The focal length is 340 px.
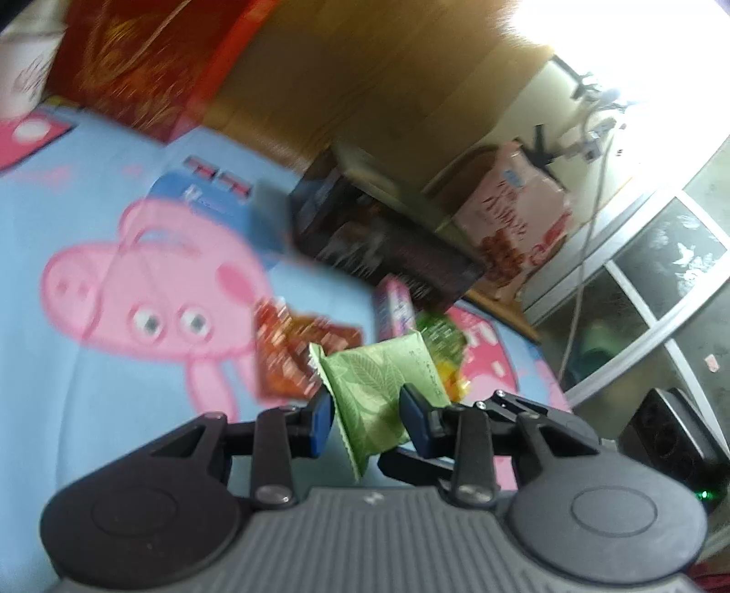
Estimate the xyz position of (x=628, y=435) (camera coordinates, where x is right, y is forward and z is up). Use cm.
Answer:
(17.0, 16.8, -8.2)

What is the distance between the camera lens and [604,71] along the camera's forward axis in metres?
0.377

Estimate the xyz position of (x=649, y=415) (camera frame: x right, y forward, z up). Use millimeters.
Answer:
(175, 154, -65)

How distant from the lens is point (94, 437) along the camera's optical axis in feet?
0.327

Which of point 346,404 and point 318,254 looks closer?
point 346,404

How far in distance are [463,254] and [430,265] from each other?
37 millimetres

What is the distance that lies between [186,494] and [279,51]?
17.89 inches

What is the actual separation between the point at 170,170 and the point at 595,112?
59.5 cm

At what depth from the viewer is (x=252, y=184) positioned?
31.9 cm

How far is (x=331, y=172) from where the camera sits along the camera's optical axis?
0.913 ft

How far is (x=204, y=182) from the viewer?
26.5cm

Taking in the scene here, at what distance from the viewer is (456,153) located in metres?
0.479

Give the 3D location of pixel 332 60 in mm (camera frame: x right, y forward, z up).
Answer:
(-51, 340, 320)

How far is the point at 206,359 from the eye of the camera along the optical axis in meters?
0.167

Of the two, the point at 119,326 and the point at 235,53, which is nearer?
the point at 119,326

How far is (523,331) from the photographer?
1.927 ft

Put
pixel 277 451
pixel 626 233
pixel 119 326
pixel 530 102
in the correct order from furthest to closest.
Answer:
pixel 626 233 > pixel 530 102 > pixel 119 326 > pixel 277 451

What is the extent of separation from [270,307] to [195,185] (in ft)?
0.464

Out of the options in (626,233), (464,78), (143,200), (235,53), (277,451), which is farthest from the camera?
(626,233)

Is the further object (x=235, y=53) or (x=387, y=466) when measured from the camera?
(x=235, y=53)

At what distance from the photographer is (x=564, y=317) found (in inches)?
28.84

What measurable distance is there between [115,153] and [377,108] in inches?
13.15

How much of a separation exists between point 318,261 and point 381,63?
0.942 ft
